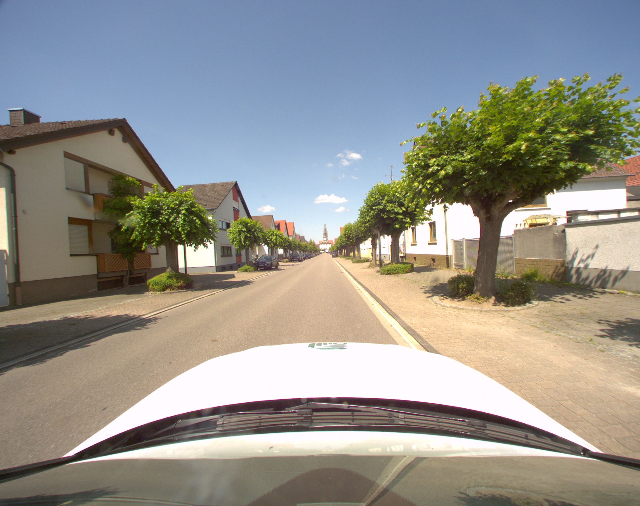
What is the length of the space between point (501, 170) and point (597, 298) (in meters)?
4.01

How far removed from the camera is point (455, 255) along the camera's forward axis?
13682mm

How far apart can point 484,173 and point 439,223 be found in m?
11.3

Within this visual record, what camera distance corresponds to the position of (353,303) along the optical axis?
279 inches

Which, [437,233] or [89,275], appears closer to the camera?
[89,275]

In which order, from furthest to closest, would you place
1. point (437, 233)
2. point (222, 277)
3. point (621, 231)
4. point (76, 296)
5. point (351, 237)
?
point (351, 237) > point (222, 277) > point (437, 233) > point (76, 296) > point (621, 231)

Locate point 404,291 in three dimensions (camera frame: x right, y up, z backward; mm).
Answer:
(2740, -1365, -8231)

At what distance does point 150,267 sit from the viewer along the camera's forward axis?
14600mm

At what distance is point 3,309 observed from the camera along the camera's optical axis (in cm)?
770

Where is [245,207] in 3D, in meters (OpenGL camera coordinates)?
(-10.76, 5.90, -32.59)

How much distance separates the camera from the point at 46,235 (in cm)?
933

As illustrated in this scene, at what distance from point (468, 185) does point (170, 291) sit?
1209 centimetres

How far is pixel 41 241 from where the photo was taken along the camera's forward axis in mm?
9173

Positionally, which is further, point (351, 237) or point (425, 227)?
point (351, 237)

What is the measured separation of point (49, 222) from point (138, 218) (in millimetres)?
3138

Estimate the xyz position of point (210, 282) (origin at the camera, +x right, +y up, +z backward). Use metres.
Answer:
(-6.93, -1.86, -14.61)

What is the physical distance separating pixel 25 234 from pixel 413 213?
1591 centimetres

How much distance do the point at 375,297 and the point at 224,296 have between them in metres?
5.85

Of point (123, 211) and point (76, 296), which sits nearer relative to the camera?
point (76, 296)

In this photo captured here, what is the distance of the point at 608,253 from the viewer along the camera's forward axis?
20.2 ft

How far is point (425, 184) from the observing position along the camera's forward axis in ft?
17.2

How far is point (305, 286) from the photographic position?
10.8 metres

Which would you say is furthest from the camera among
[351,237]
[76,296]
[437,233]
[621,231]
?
[351,237]
